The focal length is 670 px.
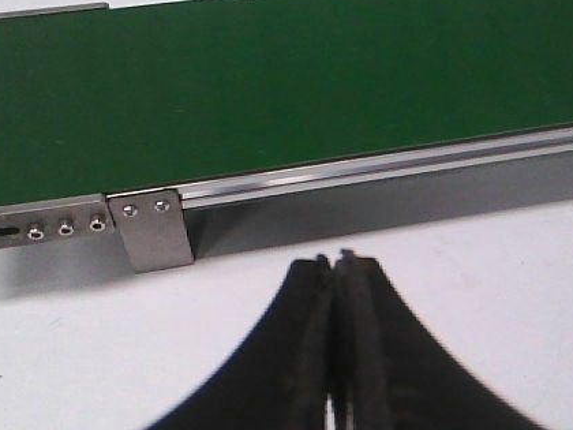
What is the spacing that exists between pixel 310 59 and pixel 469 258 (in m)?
0.151

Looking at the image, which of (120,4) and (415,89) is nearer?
(415,89)

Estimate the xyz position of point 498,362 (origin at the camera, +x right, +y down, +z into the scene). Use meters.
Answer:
(0.111, 0.077, 0.353)

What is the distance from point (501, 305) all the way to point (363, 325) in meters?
0.301

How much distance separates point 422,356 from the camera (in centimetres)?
8.5

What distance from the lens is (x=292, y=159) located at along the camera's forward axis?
346 mm

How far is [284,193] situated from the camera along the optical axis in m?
0.357

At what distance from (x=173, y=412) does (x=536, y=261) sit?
13.78 inches

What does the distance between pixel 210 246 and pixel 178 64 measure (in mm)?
109

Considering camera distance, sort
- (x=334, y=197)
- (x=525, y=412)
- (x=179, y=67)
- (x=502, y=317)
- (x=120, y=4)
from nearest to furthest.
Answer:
(x=525, y=412)
(x=502, y=317)
(x=179, y=67)
(x=334, y=197)
(x=120, y=4)

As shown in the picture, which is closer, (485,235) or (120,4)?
(485,235)

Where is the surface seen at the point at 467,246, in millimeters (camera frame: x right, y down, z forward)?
(107, 19, 394)

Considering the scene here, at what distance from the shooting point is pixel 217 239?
0.404 metres

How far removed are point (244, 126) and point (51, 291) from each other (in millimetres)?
141

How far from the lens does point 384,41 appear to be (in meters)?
0.400

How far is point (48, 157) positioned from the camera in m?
0.353

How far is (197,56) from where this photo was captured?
397mm

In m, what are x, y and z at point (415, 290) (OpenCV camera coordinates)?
(0.073, 0.042, 0.379)

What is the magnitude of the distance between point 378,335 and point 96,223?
27.3 centimetres

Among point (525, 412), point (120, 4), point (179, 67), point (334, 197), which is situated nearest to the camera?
point (525, 412)

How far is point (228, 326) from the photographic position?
0.372 m

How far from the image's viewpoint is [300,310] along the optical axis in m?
0.100
